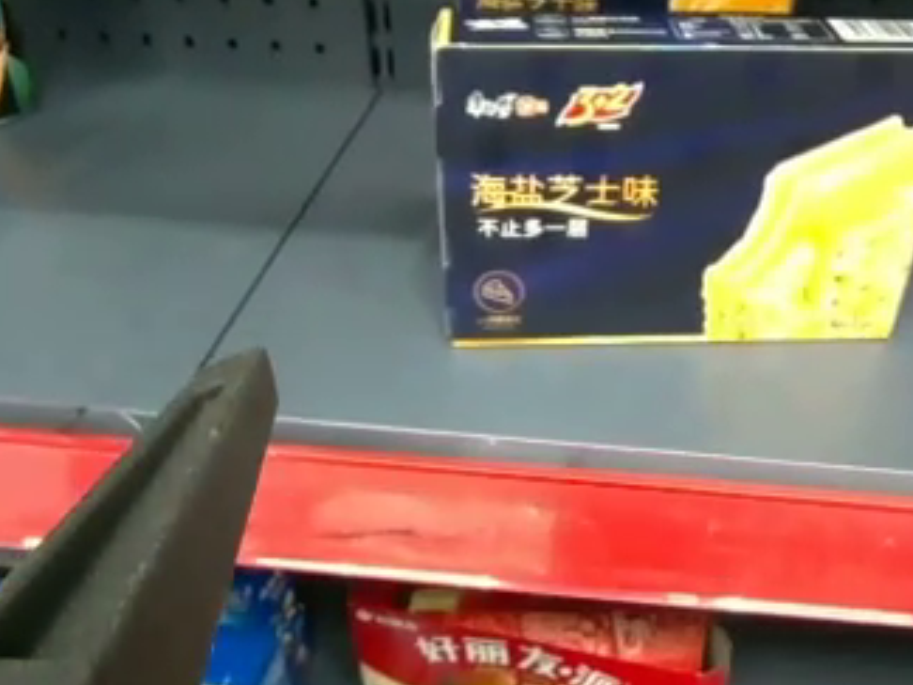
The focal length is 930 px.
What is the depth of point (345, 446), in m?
0.294
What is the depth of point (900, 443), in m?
0.300
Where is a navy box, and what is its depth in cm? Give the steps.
Pixel: (694, 159)
Edge pixels: (704, 18), (704, 339)
Size in the image = 339 - 18 = 321 px
Physical size ≈ 10.7 cm
Distance from the camera = focal length · physical size / size in the image = 930 · 10.7 / 321 = 31.0 cm
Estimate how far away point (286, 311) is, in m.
0.342
